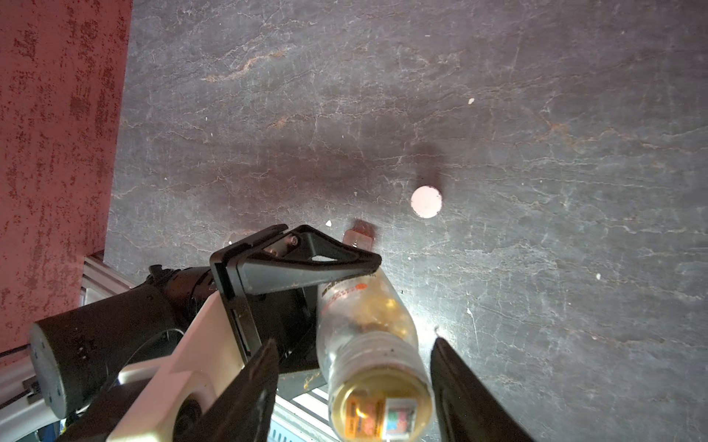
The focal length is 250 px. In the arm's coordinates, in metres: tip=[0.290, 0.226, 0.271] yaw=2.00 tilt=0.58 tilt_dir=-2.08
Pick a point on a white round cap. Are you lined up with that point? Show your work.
White round cap: at (426, 201)
Spot straight below the gripper: (347, 356)
Offset right in the image ~ 0.018 m
Offset up in the image ~ 0.061 m
Image right, in the arm's axes = (cos(yaw), sin(yaw)) = (cos(2.00), sin(2.00)) = (-0.416, 0.909)
Image up, in the arm's axes = (-sin(yaw), cos(yaw)) = (-0.909, -0.416)
Move = offset right * image right + offset up * image up = 0.018 * (-0.416, 0.909) + 0.061 * (-0.909, -0.416) = (-0.063, -0.009) m
Goal = tip + move = (0.290, 0.226) + (-0.063, -0.009) = (0.227, 0.217) m
Distance to move = sqrt((-0.063)**2 + (-0.009)**2) = 0.064 m
Lined up (within 0.02 m)? 0.064 >= 0.02, so no
